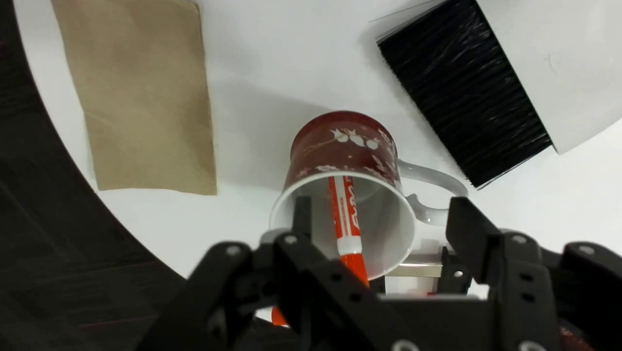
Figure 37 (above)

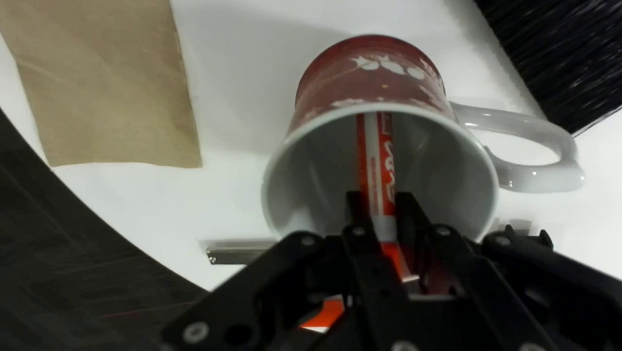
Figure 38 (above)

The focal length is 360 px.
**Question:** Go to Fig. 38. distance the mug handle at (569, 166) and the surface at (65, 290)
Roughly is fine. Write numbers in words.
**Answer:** Two thousand eighty-eight millimetres.

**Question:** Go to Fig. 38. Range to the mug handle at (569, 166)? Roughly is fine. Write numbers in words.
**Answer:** One hundred thirty-nine millimetres.

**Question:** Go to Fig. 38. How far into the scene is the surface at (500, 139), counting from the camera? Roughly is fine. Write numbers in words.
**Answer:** Two hundred twenty-three millimetres.

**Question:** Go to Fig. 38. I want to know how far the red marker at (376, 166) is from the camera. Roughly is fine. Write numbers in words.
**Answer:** One hundred sixty-two millimetres.

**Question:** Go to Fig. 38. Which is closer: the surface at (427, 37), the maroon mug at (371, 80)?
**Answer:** The maroon mug at (371, 80).

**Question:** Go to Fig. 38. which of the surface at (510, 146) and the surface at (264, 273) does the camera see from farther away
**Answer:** The surface at (510, 146).

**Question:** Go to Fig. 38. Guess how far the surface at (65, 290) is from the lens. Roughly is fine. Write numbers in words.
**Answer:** One thousand six hundred ninety-seven millimetres.

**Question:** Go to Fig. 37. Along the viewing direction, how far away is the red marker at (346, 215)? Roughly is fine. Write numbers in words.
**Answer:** Two hundred fifty-two millimetres.

